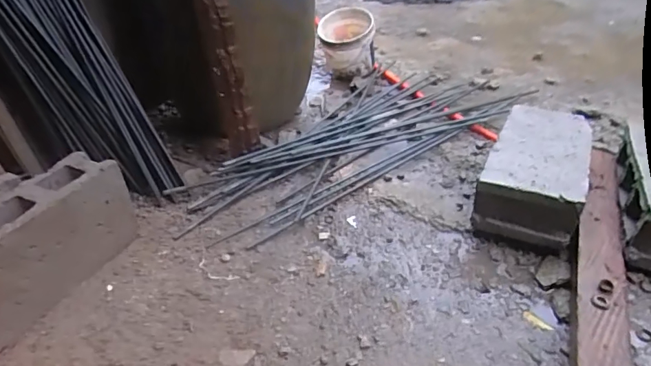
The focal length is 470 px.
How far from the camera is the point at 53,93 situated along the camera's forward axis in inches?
40.15

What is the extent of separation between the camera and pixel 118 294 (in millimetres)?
902

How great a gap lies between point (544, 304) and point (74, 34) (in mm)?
1089

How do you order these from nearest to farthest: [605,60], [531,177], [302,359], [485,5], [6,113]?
[302,359]
[531,177]
[6,113]
[605,60]
[485,5]

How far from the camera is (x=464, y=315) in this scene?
82.6 cm

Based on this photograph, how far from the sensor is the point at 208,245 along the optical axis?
3.246 ft

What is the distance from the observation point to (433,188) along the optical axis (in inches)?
43.22

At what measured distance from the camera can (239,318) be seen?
84.4 centimetres

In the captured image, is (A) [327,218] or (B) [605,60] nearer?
(A) [327,218]

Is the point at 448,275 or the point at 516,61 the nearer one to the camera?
the point at 448,275

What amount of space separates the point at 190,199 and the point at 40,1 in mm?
515

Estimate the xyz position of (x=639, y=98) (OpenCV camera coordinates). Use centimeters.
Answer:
(88.1, -23.6, 130.5)

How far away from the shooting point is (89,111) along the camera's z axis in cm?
104.5

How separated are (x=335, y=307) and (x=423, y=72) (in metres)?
0.973

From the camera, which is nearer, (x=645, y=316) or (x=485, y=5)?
(x=645, y=316)

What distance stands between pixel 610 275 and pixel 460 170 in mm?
423

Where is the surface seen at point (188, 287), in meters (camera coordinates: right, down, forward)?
(-0.267, 0.203, 0.904)

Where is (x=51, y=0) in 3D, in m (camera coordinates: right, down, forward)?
(-0.568, -0.378, 0.963)

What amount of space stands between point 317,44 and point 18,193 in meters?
1.151

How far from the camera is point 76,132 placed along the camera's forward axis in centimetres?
105.6

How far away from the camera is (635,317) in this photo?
0.787m

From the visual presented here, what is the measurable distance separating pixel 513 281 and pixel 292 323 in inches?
16.45

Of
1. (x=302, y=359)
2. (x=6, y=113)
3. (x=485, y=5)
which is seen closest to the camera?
(x=302, y=359)
